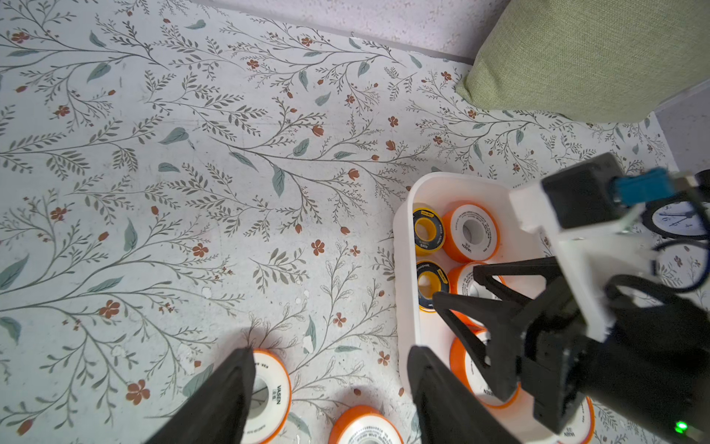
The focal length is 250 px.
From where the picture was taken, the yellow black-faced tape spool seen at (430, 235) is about 311 mm away.
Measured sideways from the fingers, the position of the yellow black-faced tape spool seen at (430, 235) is 114 mm to the right.
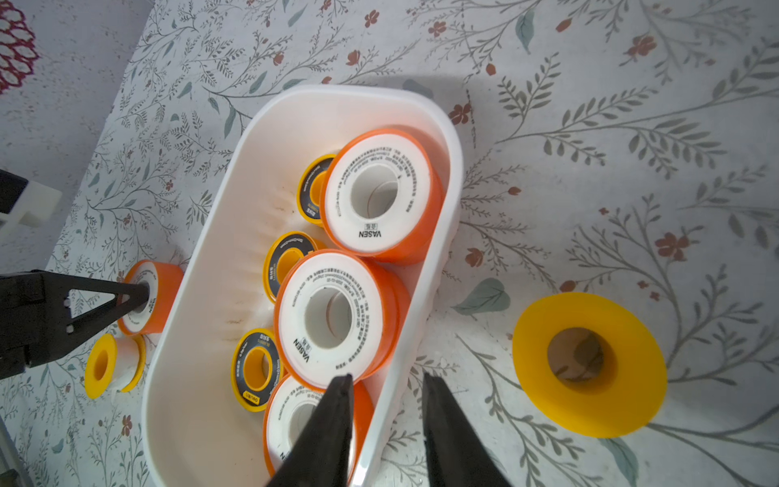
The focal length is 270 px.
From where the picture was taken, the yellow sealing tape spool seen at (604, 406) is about 119 mm away.
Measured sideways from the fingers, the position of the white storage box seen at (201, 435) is 128 mm to the left.
